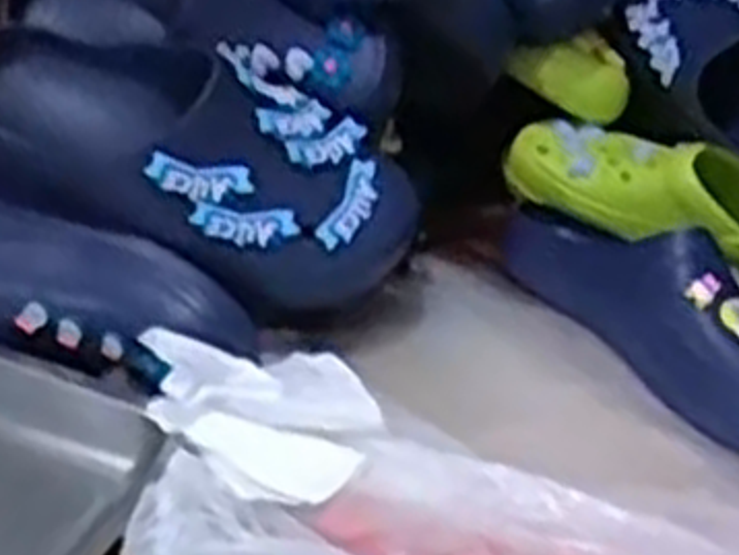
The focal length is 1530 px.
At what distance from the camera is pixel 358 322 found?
105.4 cm

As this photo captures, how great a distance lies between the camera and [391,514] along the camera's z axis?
0.857 meters

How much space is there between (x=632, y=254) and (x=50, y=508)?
1.378 ft

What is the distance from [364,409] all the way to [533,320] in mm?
166

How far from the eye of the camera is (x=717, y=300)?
973mm

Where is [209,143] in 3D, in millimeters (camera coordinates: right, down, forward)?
(-99, -83, 966)

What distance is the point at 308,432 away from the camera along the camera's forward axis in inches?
35.12

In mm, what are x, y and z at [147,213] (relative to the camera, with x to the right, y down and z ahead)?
(-136, -39, 949)

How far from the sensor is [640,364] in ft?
3.230

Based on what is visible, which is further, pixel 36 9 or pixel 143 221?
pixel 36 9

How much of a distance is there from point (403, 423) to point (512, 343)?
116 millimetres

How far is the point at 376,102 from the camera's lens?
102.8 centimetres

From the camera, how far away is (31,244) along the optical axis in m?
0.963

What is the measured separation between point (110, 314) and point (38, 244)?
0.217ft

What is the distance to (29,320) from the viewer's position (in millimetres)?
966

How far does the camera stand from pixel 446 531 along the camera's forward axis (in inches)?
33.28

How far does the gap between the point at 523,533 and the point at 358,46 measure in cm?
36.2

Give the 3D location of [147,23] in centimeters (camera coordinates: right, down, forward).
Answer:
(-15.1, -17.2, 106.1)

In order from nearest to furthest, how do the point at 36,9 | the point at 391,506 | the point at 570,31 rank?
the point at 391,506 → the point at 36,9 → the point at 570,31

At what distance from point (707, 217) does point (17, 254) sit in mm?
490

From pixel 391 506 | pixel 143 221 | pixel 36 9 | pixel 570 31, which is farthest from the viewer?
pixel 570 31

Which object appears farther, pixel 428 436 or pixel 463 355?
pixel 463 355
